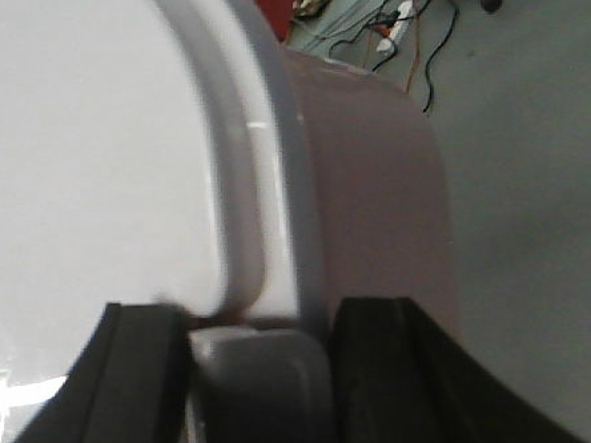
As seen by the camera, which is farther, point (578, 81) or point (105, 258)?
point (578, 81)

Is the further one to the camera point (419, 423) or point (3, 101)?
point (3, 101)

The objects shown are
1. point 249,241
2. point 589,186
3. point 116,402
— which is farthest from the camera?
point 589,186

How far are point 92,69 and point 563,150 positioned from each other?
3.954ft

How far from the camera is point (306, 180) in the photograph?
0.370ft

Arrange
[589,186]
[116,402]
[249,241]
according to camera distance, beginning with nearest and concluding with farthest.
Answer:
[116,402] < [249,241] < [589,186]

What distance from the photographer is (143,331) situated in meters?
0.093

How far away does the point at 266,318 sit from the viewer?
0.359 ft

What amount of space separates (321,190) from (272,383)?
0.125 ft

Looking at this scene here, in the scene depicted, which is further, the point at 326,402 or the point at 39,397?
the point at 39,397

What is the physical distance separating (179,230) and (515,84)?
1.458 metres

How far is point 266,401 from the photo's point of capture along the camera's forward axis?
0.099 meters

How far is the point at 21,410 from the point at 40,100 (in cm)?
6.5

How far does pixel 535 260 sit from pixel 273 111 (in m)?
1.112

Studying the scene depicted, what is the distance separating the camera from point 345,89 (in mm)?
141

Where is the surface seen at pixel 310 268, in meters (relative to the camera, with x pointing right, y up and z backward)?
(0.003, -0.008, -0.112)

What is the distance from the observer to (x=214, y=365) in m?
0.099

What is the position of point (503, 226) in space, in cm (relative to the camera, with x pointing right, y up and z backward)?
(38.5, -0.8, -126.6)

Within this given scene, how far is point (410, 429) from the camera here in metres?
0.080

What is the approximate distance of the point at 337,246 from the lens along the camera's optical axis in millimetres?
124

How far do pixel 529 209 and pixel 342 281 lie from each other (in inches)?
46.46

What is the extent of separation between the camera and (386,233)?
0.142m

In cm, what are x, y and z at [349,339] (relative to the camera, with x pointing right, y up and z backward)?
(0.8, -1.7, -9.7)
